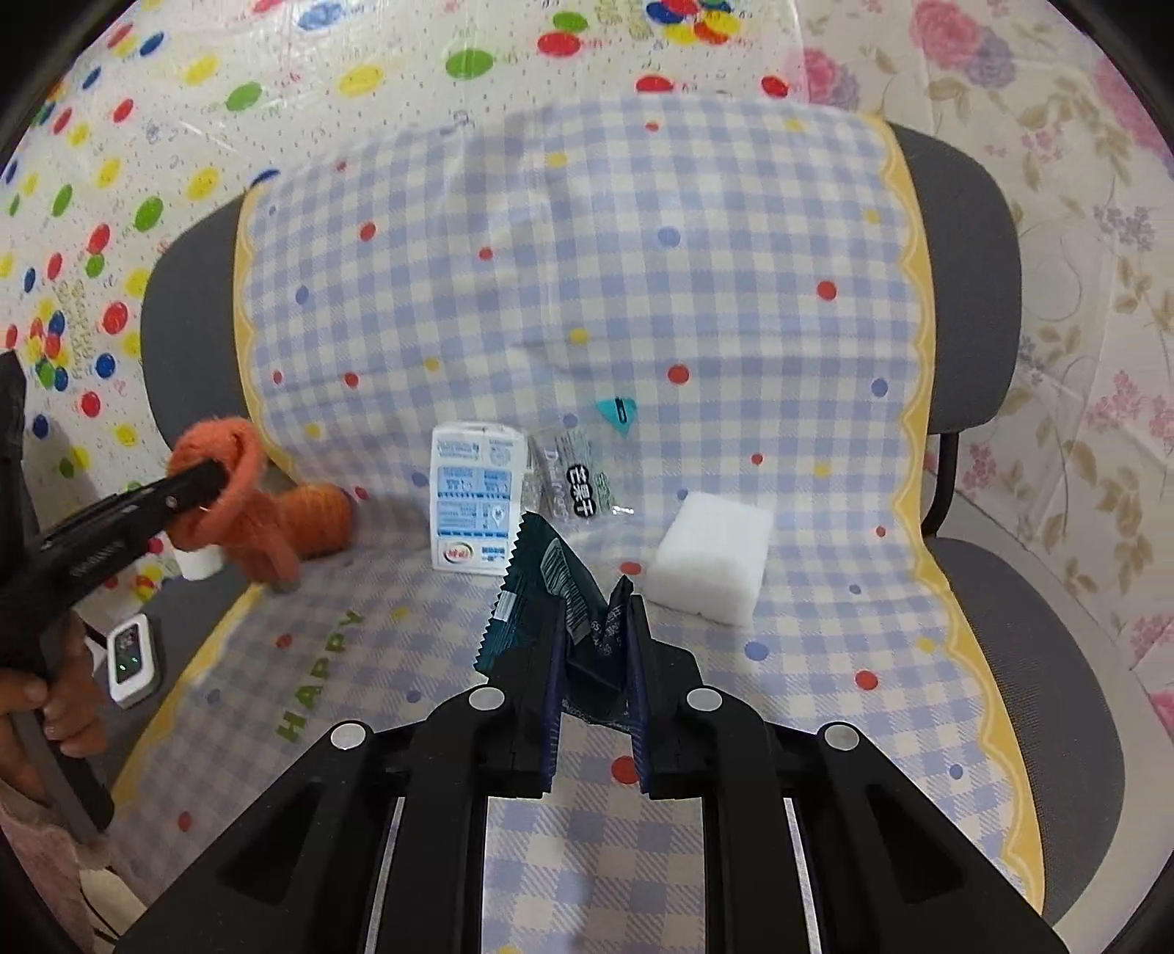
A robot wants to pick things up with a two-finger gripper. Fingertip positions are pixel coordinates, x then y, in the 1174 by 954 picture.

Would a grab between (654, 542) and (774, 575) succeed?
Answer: Yes

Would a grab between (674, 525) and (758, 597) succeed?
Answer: No

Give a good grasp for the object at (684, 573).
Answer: [[652, 545], [773, 578]]

